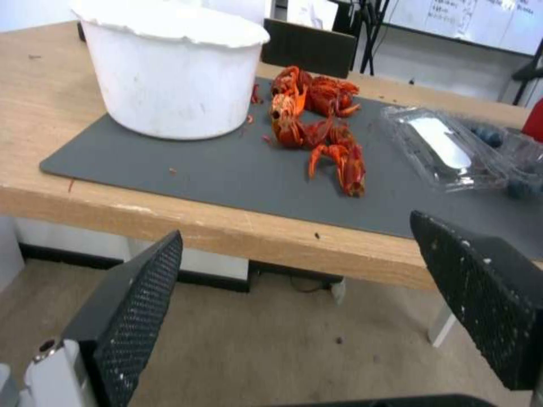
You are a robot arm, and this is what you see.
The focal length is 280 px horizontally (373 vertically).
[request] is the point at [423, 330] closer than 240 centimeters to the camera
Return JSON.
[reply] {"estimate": true}
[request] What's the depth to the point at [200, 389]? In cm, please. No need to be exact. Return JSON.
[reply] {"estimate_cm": 90}
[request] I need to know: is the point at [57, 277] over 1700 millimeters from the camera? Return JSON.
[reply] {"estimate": false}
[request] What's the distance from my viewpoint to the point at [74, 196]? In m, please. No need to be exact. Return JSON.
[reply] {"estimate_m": 0.23}
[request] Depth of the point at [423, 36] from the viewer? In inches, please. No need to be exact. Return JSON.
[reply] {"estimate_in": 102}
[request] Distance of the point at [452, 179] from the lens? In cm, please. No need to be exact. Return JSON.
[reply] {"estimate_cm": 34}
